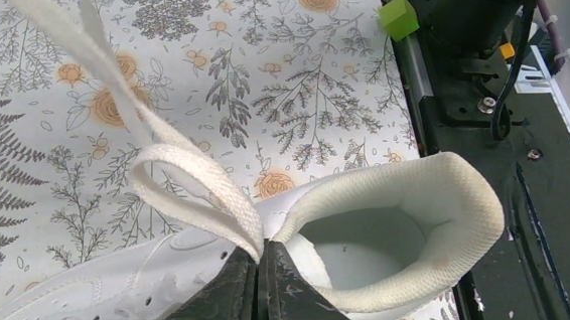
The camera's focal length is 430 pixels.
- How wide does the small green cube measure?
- 31mm
